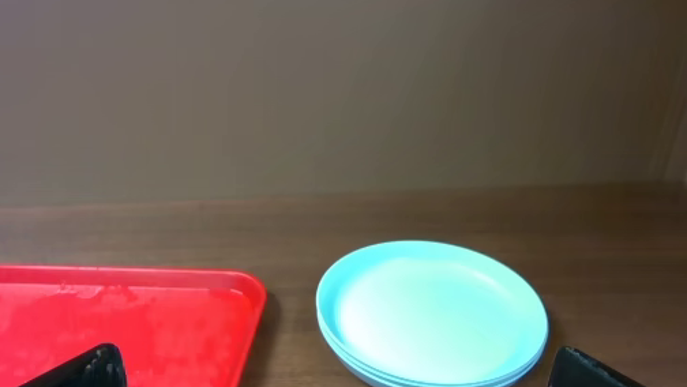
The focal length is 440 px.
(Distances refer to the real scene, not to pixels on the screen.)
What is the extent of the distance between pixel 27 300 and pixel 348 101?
0.418 meters

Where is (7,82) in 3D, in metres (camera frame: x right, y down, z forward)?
(-0.419, -0.139, 0.544)

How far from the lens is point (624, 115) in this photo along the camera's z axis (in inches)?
24.42

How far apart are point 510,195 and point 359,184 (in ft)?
0.707

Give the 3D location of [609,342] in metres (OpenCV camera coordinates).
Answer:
(0.219, 0.123, 0.360)

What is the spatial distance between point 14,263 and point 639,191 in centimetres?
81.5

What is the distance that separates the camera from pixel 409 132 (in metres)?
0.609

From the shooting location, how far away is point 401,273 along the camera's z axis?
0.429 metres

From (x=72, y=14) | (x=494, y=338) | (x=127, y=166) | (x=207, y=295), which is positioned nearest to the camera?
(x=494, y=338)

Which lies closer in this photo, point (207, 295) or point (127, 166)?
point (207, 295)

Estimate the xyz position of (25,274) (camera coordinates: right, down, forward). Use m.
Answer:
(-0.326, 0.083, 0.442)

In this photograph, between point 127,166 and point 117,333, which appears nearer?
point 117,333

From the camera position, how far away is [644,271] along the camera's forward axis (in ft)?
1.487

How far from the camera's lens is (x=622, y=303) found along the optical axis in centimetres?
40.7

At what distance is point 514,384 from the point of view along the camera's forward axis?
1.052 feet

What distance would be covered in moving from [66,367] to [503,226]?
53.0 centimetres

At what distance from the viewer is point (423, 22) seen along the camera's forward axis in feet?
1.804

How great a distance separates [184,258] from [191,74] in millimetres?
233

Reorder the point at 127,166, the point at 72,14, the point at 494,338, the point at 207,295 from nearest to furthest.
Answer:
the point at 494,338, the point at 207,295, the point at 72,14, the point at 127,166

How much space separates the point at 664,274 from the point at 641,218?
132 mm

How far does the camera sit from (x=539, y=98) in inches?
23.70

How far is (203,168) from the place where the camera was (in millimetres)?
609

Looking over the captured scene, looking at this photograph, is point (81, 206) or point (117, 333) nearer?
point (117, 333)
